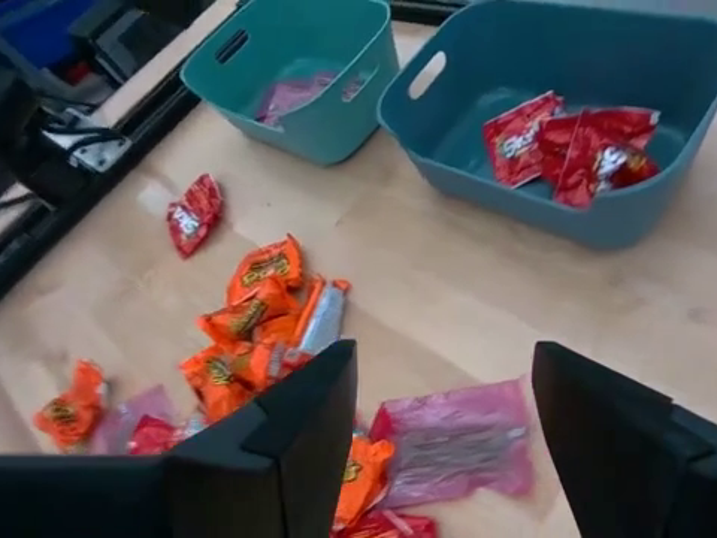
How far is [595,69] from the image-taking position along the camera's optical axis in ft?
1.12

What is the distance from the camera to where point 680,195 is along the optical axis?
0.994 feet

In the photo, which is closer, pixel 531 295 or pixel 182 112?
pixel 531 295

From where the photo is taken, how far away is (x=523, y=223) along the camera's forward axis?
0.34 metres

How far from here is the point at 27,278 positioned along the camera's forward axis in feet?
1.83

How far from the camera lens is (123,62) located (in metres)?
2.14

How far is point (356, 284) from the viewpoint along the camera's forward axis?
37.3cm

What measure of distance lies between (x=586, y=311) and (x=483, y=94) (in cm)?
21.6

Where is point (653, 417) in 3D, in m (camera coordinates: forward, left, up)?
(0.066, -0.043, -0.022)

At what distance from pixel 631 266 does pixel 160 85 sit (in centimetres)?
60.1

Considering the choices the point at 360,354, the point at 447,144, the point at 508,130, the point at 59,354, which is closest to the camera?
the point at 360,354

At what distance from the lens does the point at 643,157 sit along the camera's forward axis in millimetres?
282

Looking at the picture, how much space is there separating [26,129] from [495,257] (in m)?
0.48

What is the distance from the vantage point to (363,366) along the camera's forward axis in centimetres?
33.4

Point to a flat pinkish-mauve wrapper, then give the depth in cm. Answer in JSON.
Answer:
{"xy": [448, 446], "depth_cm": 27.5}

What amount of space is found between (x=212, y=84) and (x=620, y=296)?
0.44m

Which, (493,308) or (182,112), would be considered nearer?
(493,308)

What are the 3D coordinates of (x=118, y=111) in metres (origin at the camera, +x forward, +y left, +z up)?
(0.670, 0.315, 0.209)
